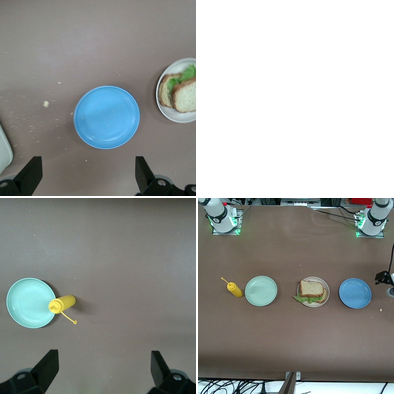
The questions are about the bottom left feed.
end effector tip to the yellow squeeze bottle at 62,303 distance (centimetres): 36.7
